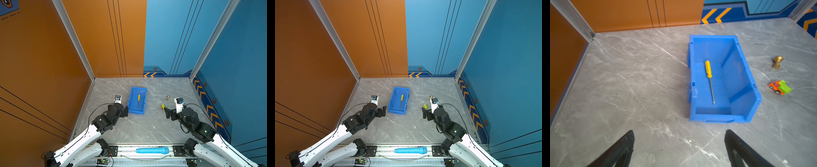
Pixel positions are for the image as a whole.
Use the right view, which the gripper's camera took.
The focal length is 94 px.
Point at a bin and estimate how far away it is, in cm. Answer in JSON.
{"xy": [737, 75], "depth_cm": 27.6}
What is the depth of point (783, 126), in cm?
28.4
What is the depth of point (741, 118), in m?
0.24
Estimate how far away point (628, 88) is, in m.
0.34
